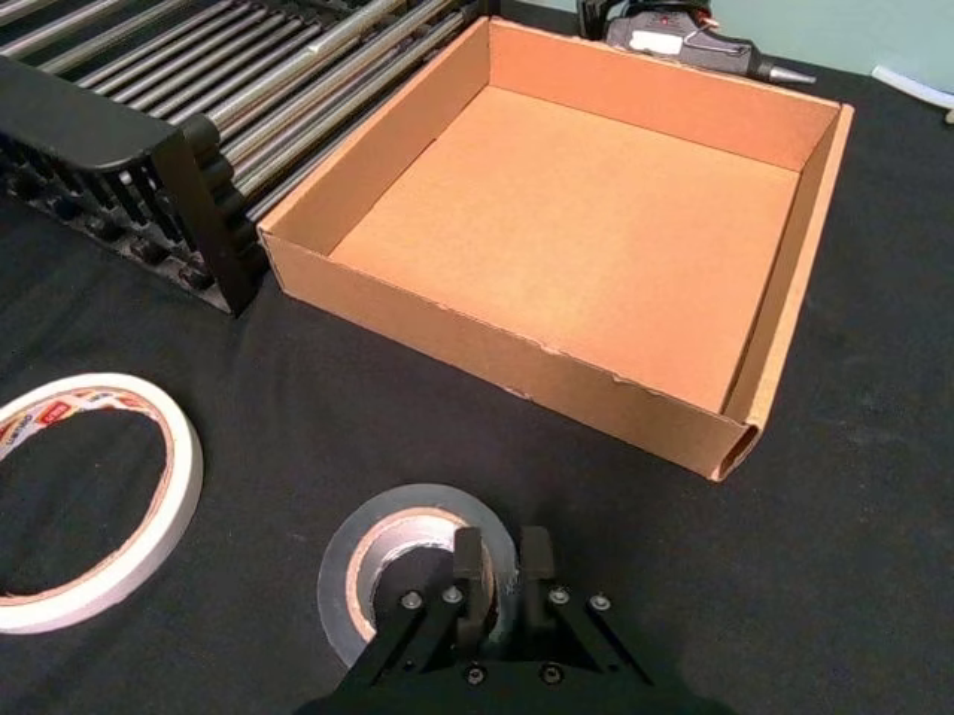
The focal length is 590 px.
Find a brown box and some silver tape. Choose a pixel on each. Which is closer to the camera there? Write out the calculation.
Brown box: pixel (492, 367), depth ≈ 22.8 cm
Silver tape: pixel (386, 559), depth ≈ 19.0 cm
Comparison: 19.0 < 22.8
Closer to the camera: silver tape
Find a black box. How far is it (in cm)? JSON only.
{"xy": [90, 134], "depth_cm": 19.2}
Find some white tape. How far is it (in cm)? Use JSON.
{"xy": [106, 490], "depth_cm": 21.3}
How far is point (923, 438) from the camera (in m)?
0.220
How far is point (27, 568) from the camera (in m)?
0.197
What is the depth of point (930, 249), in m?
0.277
